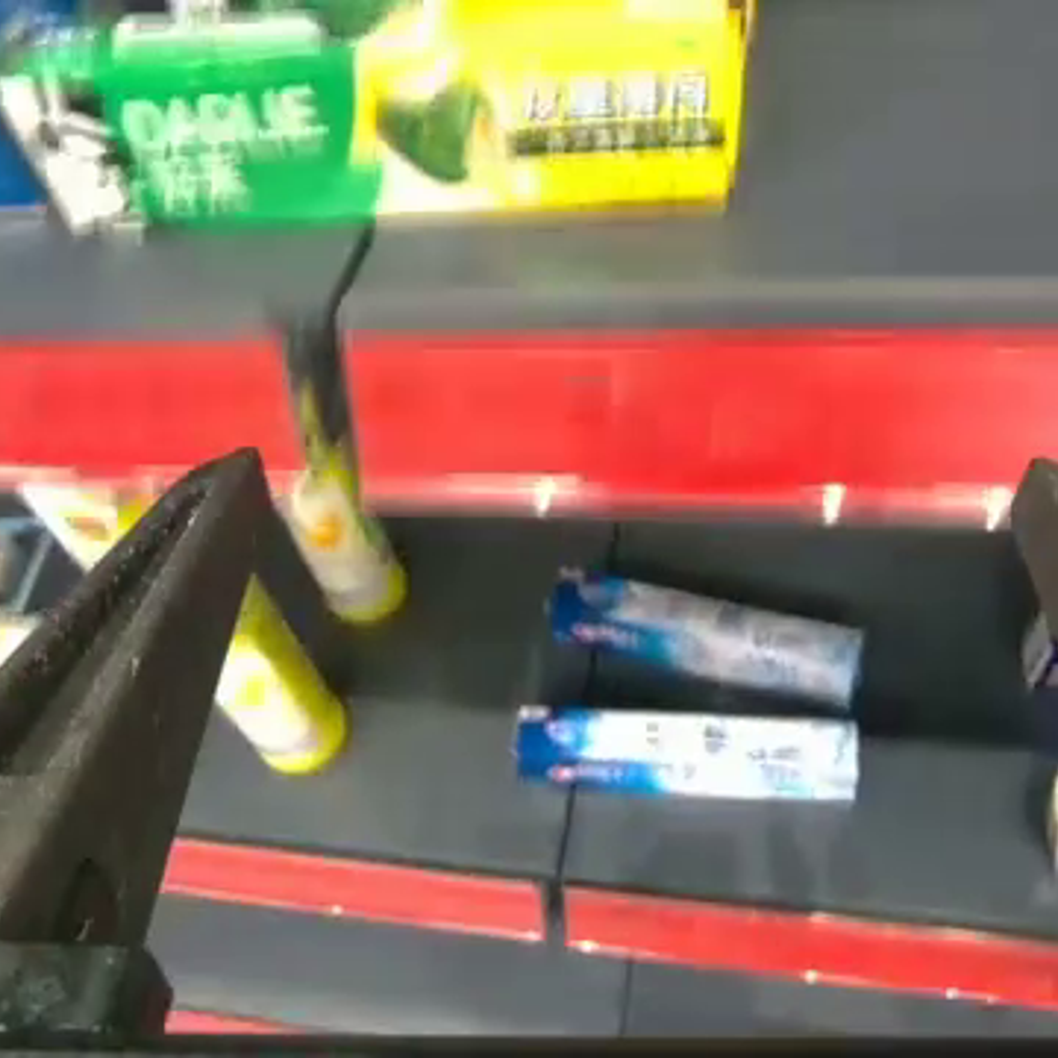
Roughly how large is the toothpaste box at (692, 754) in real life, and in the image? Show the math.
True size ≈ 21.0 cm
Edge pixels: (515, 745), (855, 763)
Size in pixels = √((855 − 515)² + (763 − 745)²) = 340 px
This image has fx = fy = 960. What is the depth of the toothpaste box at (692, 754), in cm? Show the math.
Distance from the camera = focal length × true size / size in pixels = 960 × 21.0 / 340 = 59.3 cm
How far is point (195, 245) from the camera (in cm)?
28.9
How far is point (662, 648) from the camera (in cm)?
66.0
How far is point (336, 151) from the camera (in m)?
0.26
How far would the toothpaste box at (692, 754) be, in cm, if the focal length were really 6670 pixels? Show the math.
Distance from the camera = focal length × true size / size in pixels = 6670 × 21.0 / 340 = 412.0 cm
